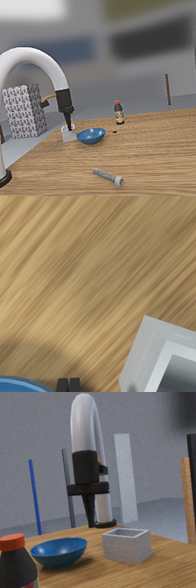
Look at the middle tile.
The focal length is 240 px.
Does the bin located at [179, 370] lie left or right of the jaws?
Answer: Right, judging by the image.
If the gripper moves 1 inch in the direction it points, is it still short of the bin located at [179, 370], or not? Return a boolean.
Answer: True
